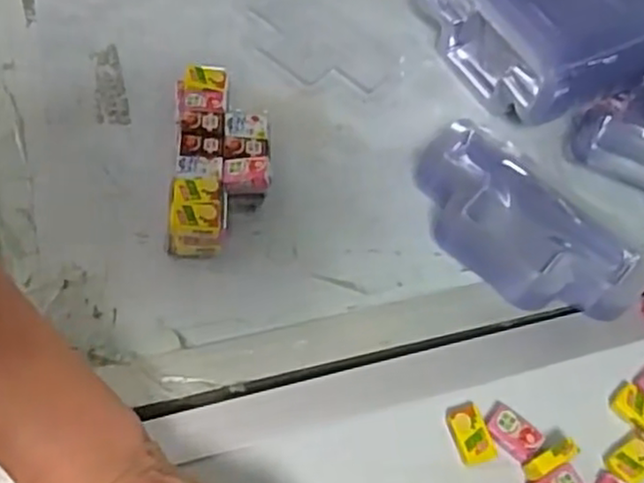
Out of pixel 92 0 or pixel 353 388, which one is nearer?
pixel 353 388

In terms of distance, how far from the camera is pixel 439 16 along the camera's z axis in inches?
19.77

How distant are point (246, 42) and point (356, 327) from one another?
22.2 centimetres

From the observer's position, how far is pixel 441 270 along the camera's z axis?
425 millimetres

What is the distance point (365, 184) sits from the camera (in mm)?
447

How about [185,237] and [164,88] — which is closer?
[185,237]

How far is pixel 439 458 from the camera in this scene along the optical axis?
14.53 inches

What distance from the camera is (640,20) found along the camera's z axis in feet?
1.55

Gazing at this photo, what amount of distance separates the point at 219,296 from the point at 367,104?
0.17 m

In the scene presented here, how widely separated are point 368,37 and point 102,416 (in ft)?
1.09

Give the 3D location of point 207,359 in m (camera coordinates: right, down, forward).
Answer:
(-0.061, 0.062, 0.375)

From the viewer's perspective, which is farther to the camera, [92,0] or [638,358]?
[92,0]

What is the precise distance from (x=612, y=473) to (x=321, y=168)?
23.2 centimetres

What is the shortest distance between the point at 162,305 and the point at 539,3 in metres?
0.32

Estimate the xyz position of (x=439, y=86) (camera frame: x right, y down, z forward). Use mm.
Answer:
(82, -109, 499)

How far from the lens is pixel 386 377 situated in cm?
38.3

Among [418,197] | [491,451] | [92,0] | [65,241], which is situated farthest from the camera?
[92,0]

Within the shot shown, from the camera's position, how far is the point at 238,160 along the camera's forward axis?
399 millimetres

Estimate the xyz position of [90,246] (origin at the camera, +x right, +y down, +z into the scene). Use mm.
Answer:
(-133, 3, 399)

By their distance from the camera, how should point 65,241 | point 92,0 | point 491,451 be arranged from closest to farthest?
point 491,451
point 65,241
point 92,0

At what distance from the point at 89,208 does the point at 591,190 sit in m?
0.32

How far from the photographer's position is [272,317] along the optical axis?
394 mm

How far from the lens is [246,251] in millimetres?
413
